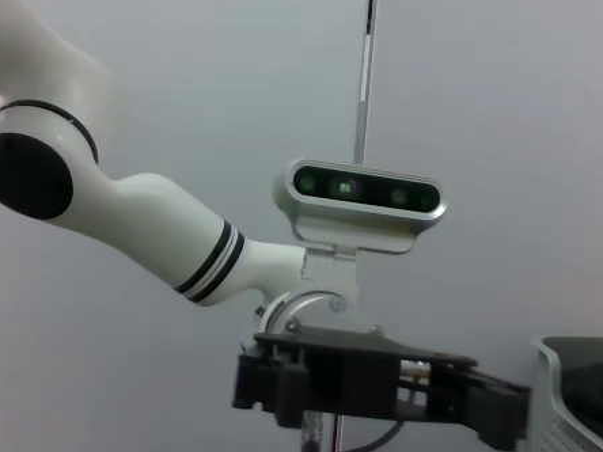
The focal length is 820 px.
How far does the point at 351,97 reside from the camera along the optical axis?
0.754 m

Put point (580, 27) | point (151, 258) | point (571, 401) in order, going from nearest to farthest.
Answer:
1. point (151, 258)
2. point (571, 401)
3. point (580, 27)

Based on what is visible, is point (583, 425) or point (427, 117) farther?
point (427, 117)

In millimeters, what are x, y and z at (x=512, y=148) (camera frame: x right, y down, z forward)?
(193, -71, 749)

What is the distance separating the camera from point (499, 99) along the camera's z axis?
2.446ft

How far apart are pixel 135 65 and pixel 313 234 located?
0.350 m

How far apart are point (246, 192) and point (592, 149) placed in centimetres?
31.8

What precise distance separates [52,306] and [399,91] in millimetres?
386

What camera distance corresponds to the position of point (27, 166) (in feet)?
1.513

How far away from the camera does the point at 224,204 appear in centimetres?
77.3

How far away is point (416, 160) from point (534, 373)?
0.226 metres

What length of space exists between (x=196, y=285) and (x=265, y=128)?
0.910 ft

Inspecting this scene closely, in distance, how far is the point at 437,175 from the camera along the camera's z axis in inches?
29.76

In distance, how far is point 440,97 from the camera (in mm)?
749

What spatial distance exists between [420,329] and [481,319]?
2.24 inches

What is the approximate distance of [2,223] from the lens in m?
0.785

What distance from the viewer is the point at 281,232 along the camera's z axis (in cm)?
77.2

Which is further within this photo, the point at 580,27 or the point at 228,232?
the point at 580,27

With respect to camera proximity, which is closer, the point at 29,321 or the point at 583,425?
the point at 583,425

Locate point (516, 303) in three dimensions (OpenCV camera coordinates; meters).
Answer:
(0.199, 0.072, 0.761)

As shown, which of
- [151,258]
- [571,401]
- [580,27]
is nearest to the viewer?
[151,258]

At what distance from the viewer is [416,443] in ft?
2.558

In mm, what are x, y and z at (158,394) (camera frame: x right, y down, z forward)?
(-137, 161, 794)
